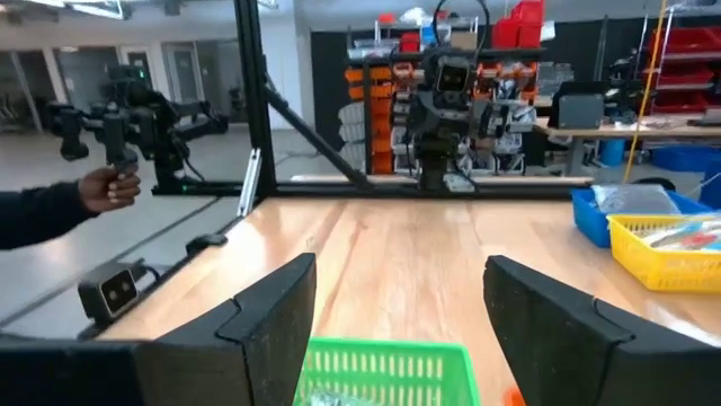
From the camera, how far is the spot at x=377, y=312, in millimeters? 390mm
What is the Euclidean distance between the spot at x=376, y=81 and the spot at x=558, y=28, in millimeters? 3013mm
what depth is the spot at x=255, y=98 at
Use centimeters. 71cm
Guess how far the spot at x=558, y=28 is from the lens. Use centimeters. 411cm
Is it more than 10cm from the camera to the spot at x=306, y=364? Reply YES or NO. YES
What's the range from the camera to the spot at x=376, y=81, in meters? 2.39m
